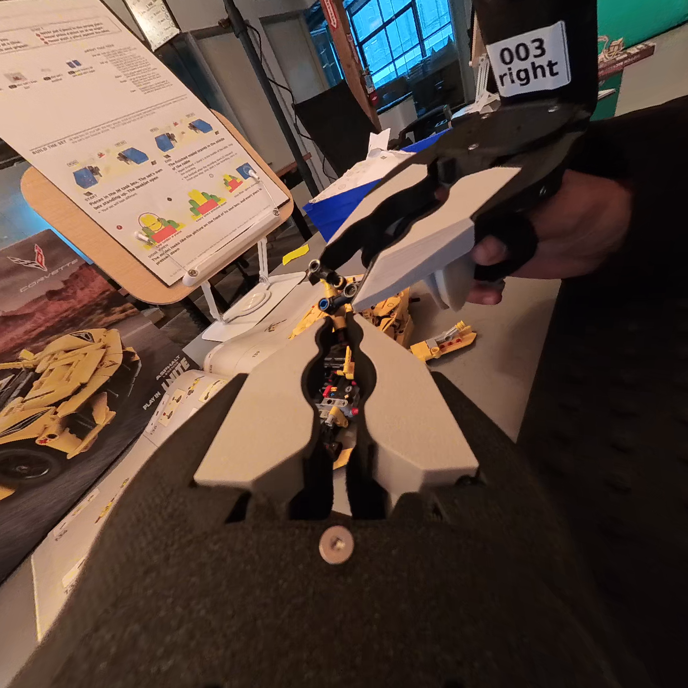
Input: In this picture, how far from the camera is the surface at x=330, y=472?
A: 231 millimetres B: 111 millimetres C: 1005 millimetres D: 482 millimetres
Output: A: 231 millimetres
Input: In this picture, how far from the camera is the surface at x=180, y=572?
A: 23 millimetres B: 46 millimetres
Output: B: 46 millimetres
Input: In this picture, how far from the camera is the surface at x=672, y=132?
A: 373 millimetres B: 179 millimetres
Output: B: 179 millimetres
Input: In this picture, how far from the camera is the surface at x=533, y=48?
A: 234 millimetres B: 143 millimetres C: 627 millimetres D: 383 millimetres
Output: B: 143 millimetres
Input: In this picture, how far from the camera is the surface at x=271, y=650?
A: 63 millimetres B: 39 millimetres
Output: B: 39 millimetres
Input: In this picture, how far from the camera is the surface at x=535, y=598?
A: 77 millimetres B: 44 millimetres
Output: B: 44 millimetres
